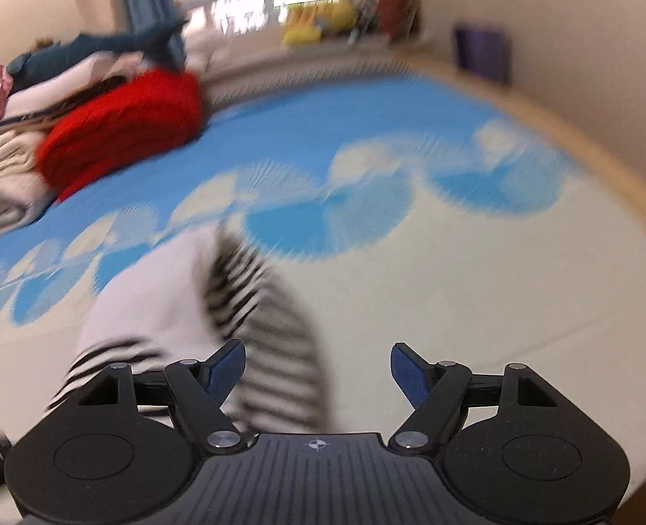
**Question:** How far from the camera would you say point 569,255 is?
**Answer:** 31.9 centimeters.

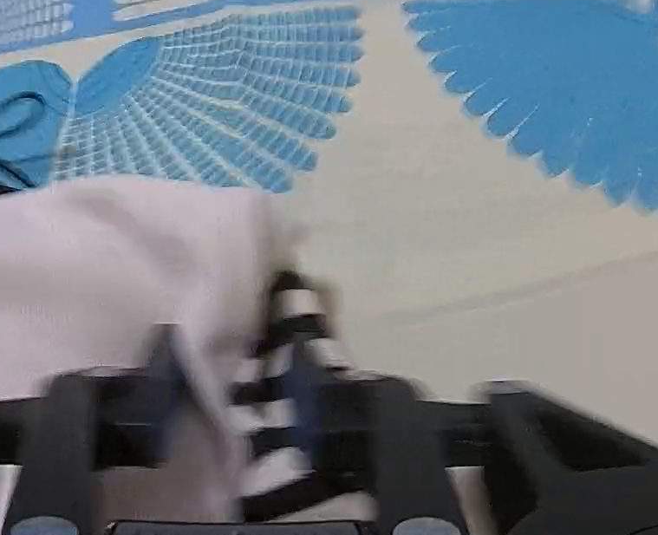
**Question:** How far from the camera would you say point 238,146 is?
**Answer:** 26.5 centimeters.

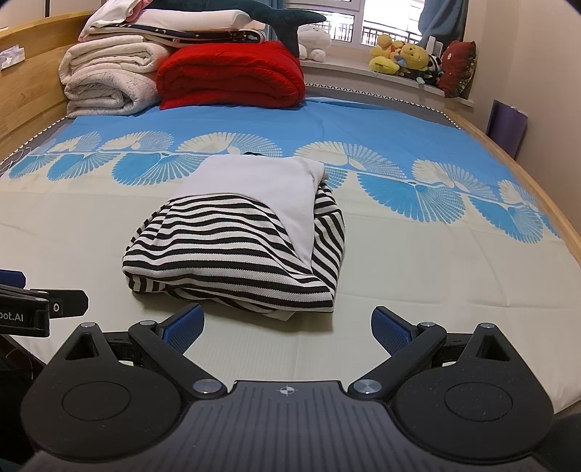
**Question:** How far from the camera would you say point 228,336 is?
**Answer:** 29.2 centimeters.

